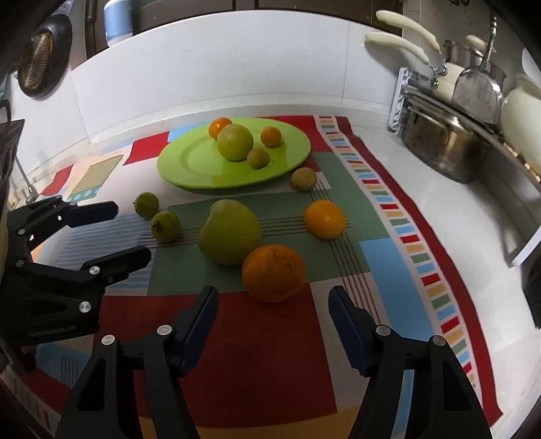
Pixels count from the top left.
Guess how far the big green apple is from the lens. 13.8 centimetres, roughly.
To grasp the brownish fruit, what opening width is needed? The brownish fruit: about 3.0 centimetres.
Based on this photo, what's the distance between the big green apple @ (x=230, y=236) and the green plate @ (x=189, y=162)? Roughly 18.7 centimetres.
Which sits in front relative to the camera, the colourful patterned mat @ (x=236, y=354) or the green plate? The colourful patterned mat is in front.
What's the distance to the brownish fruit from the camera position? Roughly 21.5 centimetres from the viewpoint.
